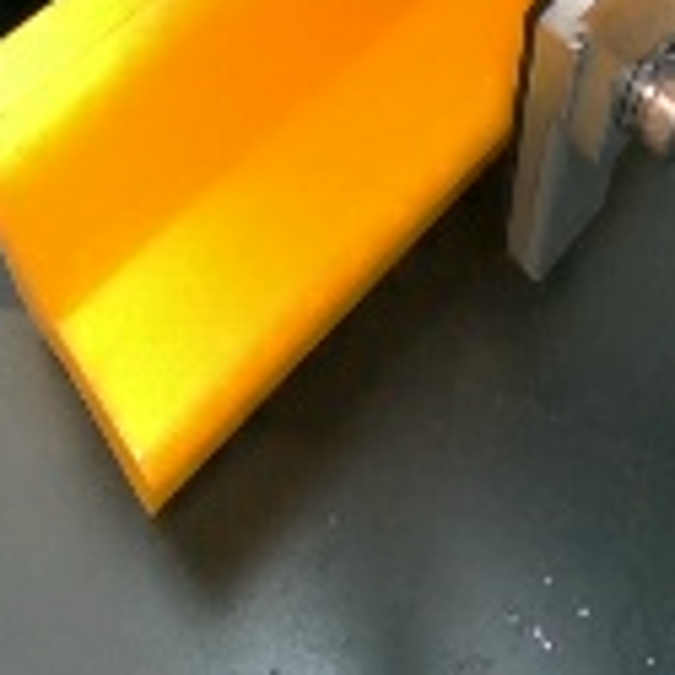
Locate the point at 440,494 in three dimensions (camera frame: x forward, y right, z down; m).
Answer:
(0.131, 0.016, 0.018)

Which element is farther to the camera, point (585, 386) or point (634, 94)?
point (585, 386)

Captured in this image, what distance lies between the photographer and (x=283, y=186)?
0.413ft

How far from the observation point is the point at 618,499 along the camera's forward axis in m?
0.130

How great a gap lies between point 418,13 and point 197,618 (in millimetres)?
77

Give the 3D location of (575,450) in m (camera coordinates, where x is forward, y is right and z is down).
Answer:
(0.133, 0.038, 0.013)

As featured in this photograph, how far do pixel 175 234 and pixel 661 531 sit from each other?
3.17 inches

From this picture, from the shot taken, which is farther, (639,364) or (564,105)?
(639,364)

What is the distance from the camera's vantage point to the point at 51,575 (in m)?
0.128

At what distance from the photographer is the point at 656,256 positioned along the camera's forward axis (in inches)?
5.69

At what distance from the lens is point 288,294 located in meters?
0.124

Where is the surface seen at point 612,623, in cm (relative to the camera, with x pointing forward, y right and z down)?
(12.4, 4.0, 3.1)

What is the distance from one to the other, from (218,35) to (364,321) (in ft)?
0.141

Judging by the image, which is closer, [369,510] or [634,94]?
[634,94]

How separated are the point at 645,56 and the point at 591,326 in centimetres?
4.1

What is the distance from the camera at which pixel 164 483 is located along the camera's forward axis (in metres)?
0.121

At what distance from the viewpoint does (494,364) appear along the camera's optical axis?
13.8 cm

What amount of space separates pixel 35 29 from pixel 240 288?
4.1cm

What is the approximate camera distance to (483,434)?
0.440ft

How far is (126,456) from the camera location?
0.406 feet

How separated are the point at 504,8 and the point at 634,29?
1.25 inches
